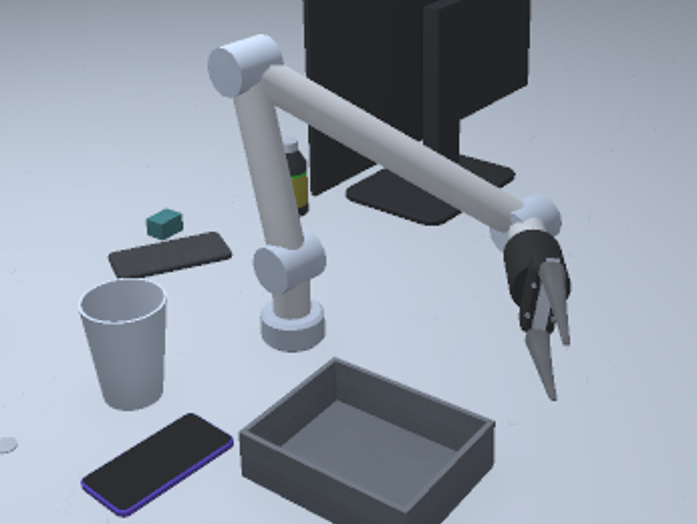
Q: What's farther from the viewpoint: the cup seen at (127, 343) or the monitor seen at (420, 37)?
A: The monitor.
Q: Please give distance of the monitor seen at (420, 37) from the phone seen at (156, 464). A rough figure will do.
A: 0.71 m.
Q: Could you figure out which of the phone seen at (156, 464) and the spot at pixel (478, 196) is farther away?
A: The spot at pixel (478, 196).
